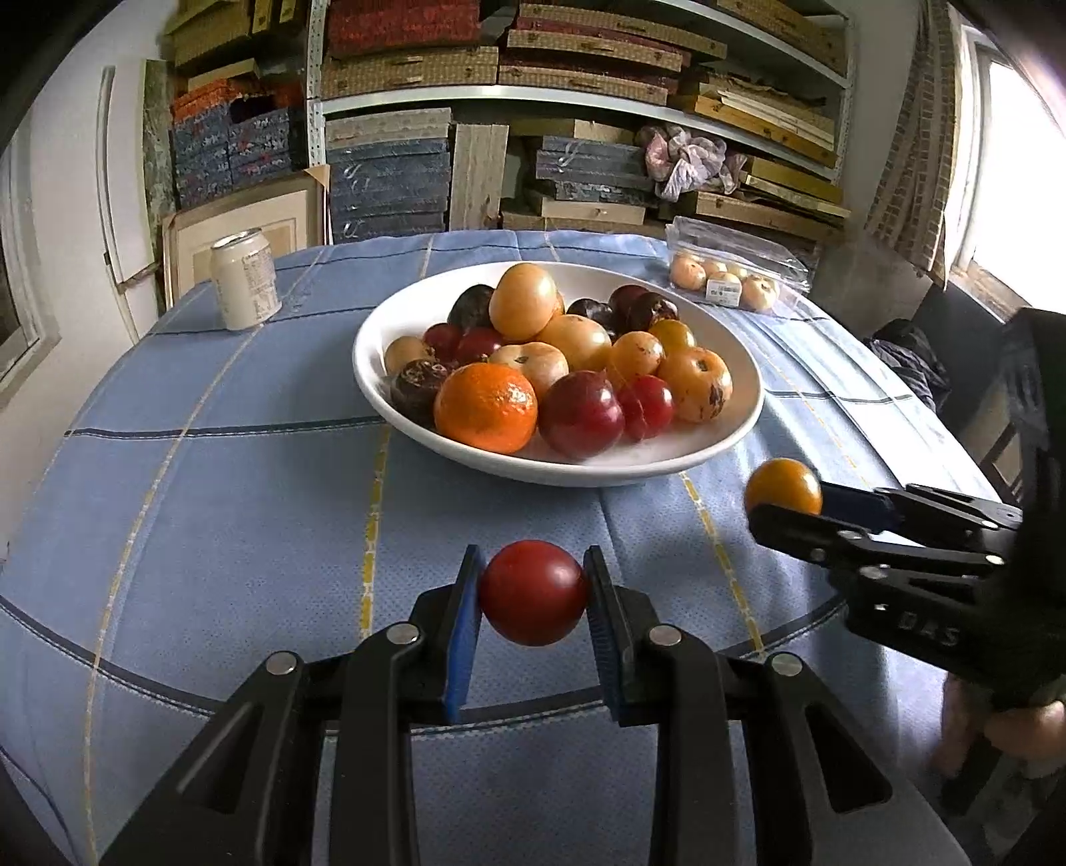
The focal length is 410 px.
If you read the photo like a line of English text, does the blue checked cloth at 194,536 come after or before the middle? before
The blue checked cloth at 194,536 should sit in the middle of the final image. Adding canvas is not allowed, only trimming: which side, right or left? right
